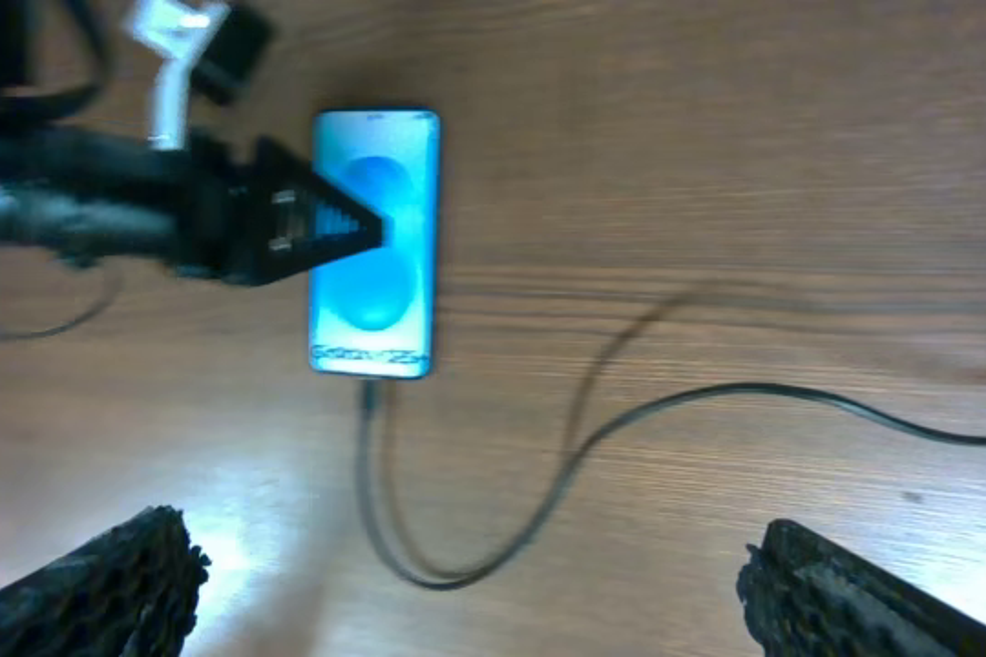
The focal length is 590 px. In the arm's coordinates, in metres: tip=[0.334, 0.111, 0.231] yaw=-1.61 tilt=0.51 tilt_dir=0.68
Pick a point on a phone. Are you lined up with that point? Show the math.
Phone: at (377, 145)
Where the gripper would land: (633, 369)
Offset right in the image ≈ -0.149 m
Offset up in the image ≈ 0.128 m
Image right, in the arm's axes = (cos(yaw), sin(yaw)) = (cos(-1.61), sin(-1.61)) = (-0.039, -0.999)
Image up, in the arm's axes = (-sin(yaw), cos(yaw)) = (0.999, -0.039)
Move = offset right × image right + offset up × image up = -0.149 × (-0.039, -0.999) + 0.128 × (0.999, -0.039) = (0.134, 0.144) m
Goal = tip + move = (0.334, 0.111) + (0.134, 0.144) = (0.468, 0.255) m
Length of the move = √(0.134² + 0.144²) = 0.197 m
Lined up (within 0.02 m)? 0.197 ≥ 0.02, so no
